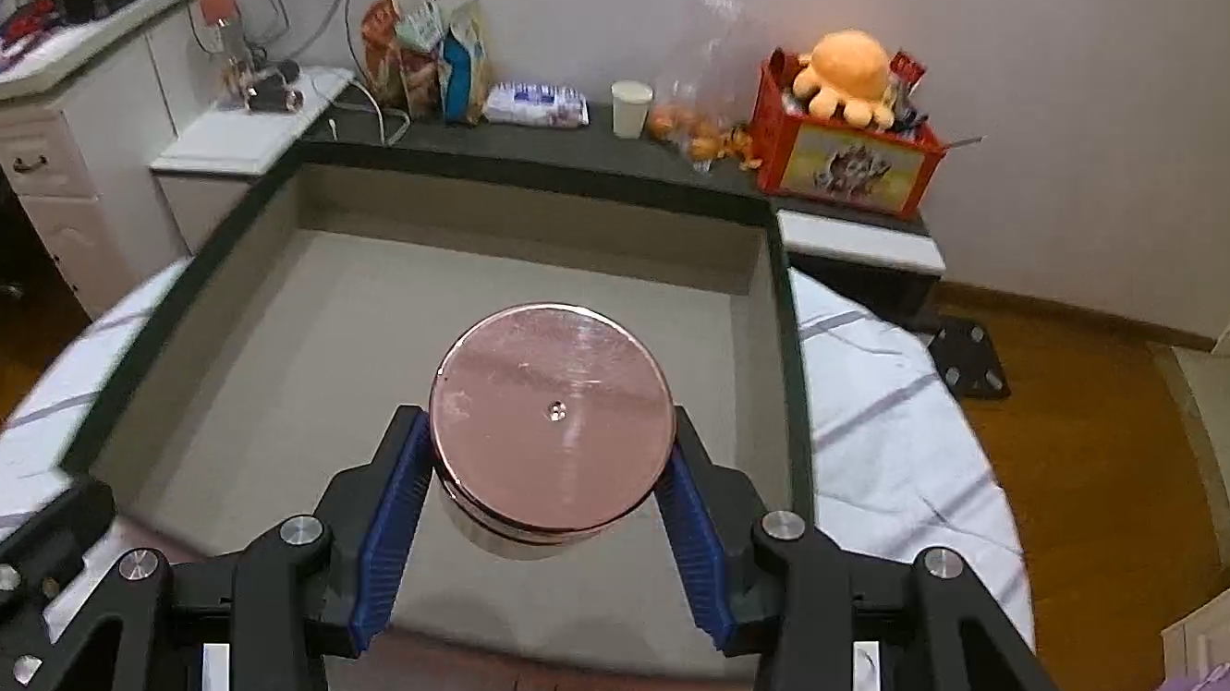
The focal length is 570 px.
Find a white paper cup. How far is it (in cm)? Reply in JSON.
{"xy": [631, 106], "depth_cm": 98.8}
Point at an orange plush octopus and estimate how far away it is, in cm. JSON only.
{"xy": [844, 74], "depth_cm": 80.1}
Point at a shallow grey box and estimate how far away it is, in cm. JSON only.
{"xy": [271, 312], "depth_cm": 29.1}
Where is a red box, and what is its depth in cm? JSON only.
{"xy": [848, 152], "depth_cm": 84.2}
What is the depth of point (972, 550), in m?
0.19
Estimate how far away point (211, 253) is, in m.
0.26
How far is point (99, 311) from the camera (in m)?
1.04
